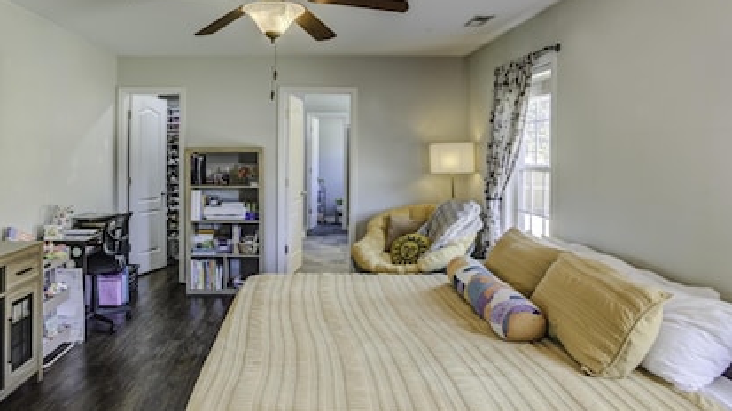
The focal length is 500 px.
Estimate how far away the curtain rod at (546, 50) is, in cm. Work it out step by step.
Edges: (527, 55), (561, 44)
Real size ≈ 25.9 cm
Size in pixels = √((561 − 527)² + (55 − 44)²) = 36 px
Distance = focal length × real size ÷ size in pixels = 500 × 25.9 ÷ 36 = 359.7 cm
